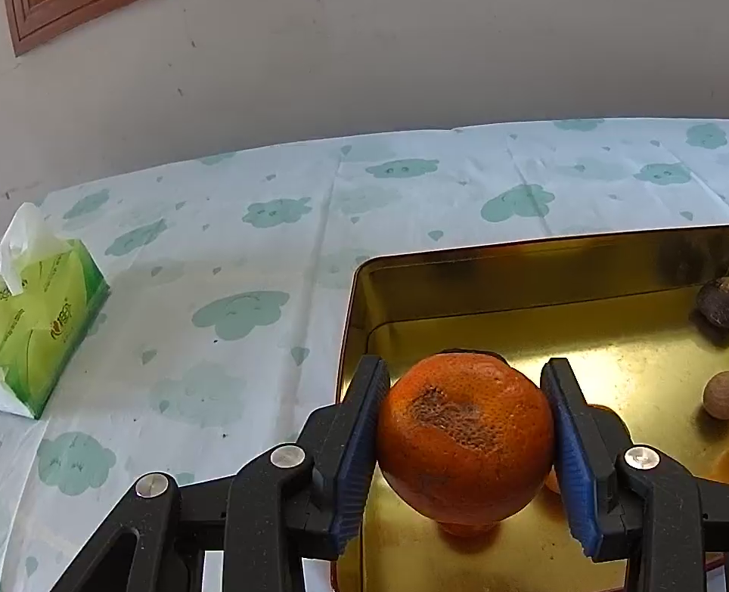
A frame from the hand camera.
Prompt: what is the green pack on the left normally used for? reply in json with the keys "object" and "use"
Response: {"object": "tissue pack", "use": "wiping hands, faces or small spills"}

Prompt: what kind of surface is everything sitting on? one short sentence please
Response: it's a table covered with a pale cloth that has green cloud shapes on it.

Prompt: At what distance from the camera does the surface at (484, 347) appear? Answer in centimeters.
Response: 25.0 cm.

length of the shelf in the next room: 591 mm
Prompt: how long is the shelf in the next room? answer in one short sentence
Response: the shelf in the next room is 591 mm long.

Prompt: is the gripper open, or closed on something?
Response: closed on an orange fruit

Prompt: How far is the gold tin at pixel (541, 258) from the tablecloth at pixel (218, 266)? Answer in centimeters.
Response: 24.3 cm.

